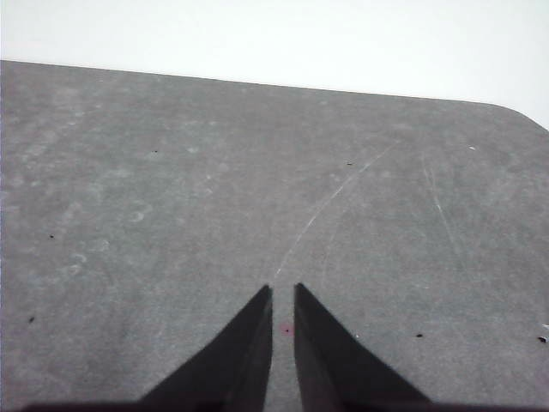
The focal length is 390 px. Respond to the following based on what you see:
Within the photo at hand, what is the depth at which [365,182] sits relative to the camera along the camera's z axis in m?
0.435

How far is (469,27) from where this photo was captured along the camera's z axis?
0.642m

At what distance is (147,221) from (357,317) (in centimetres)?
19.1

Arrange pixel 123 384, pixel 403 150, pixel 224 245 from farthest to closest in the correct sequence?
pixel 403 150
pixel 224 245
pixel 123 384

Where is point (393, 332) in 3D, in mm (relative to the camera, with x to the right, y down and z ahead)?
(76, 87, 265)

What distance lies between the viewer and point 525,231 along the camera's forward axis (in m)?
0.390

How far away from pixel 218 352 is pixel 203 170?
0.348 metres

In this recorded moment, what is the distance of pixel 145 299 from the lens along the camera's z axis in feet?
0.865

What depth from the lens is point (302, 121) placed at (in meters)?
0.566

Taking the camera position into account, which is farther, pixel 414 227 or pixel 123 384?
pixel 414 227

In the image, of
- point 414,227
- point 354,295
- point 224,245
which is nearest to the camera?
point 354,295

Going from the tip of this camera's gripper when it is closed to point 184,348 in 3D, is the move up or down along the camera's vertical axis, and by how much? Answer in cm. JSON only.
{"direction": "down", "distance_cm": 5.8}

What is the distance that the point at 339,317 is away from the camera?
0.270 m

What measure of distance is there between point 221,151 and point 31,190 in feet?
0.639

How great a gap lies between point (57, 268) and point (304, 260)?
0.183m

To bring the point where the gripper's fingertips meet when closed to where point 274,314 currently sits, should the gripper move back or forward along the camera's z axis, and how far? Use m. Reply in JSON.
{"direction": "forward", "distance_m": 0.142}

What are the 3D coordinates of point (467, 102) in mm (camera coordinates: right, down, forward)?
(352, -193, 733)

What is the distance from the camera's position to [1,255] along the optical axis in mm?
281

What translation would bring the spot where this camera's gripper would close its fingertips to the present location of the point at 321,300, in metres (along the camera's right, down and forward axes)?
(0.028, 0.040, 0.157)

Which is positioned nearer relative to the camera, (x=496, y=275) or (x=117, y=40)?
(x=496, y=275)

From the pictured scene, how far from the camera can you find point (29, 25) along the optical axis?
0.602m

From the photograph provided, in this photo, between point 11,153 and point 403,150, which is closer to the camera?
point 11,153

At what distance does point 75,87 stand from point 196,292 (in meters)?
0.448

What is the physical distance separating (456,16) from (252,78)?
1.143 feet

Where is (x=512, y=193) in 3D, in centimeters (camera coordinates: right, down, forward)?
(27.0, -1.3, 45.5)

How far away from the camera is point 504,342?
270 millimetres

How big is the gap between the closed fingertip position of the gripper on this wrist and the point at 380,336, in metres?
0.163
